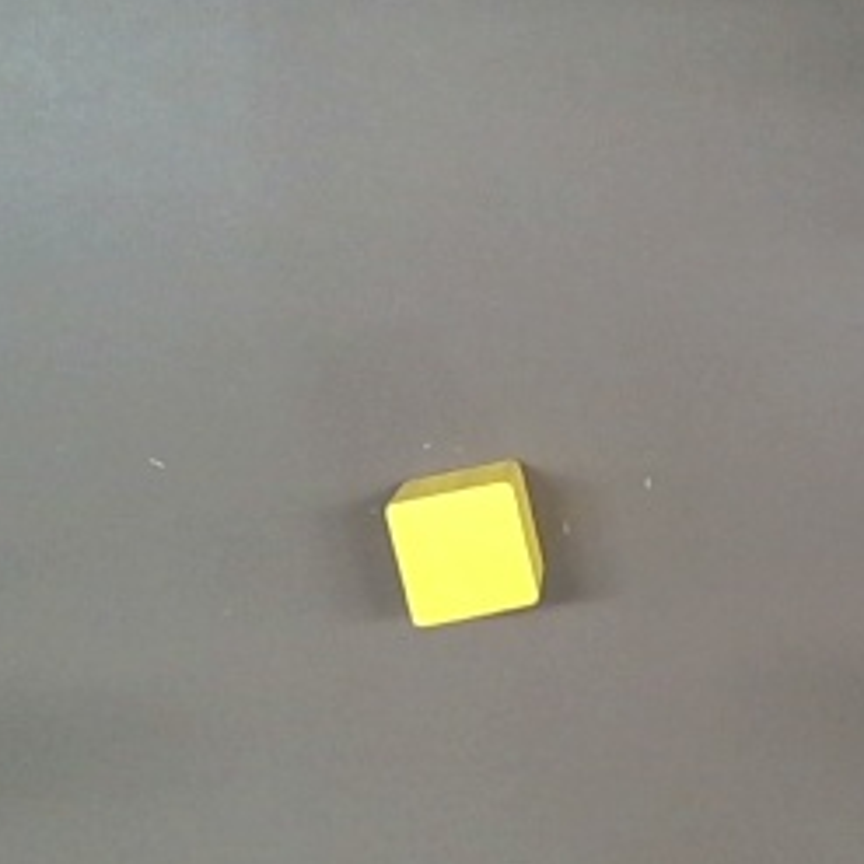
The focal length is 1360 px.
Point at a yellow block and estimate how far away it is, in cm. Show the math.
Pixel: (463, 533)
Opposite edges: (450, 472), (481, 612)
Span in pixels = sqrt((481 - 450)^2 + (612 - 472)^2) = 143 px
Actual span ≈ 5.5 cm
Depth = focal length * actual span / span in pixels = 1360 * 5.5 / 143 = 52.3 cm
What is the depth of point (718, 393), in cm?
55.2
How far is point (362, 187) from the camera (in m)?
0.537
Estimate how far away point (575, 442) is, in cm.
55.4
